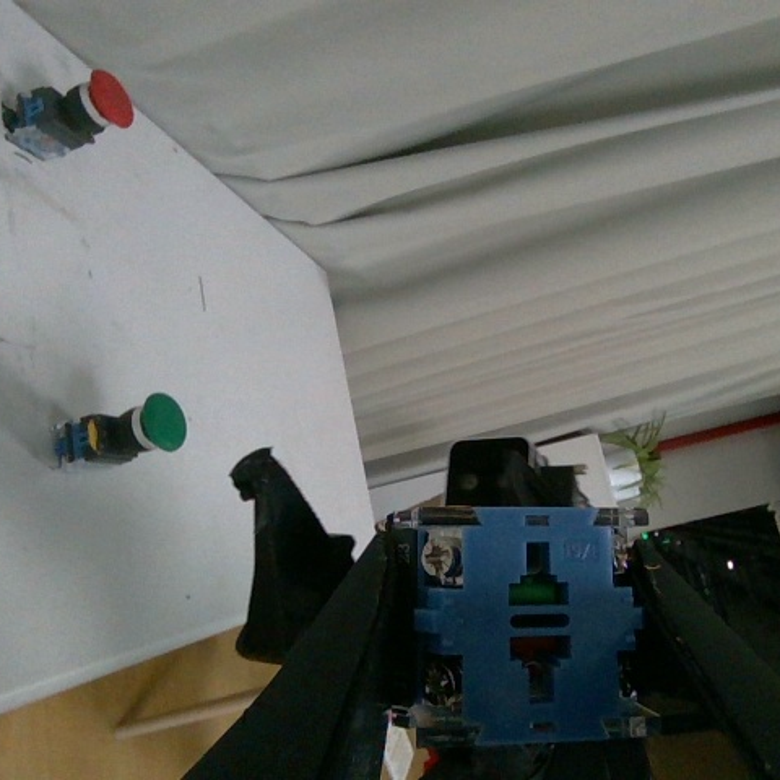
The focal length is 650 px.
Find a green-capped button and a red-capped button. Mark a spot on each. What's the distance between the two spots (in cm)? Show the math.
Green-capped button: at (163, 421), depth ≈ 40.3 cm
Red-capped button: at (109, 96), depth ≈ 43.2 cm
Gap in the image plane ≈ 22.4 cm
Depth gap = 43.2 − 40.3 = 2.9 cm
Straight-line distance = √(gap in the image plane² + depth gap²) = √(22.4² + 2.9²) = 22.6 cm
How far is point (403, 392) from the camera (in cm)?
143.0
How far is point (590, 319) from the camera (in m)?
1.261
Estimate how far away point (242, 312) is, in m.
0.712
